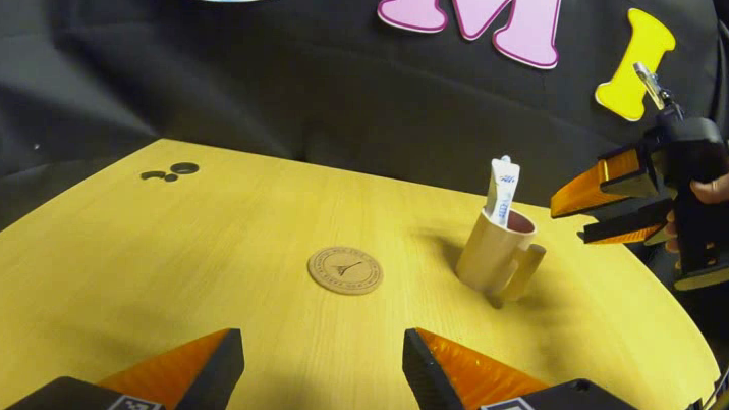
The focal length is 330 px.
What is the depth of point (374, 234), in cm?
45.1
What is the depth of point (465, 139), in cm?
59.4
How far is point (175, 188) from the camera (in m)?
0.476
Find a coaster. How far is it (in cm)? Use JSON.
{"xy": [345, 271], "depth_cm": 35.5}
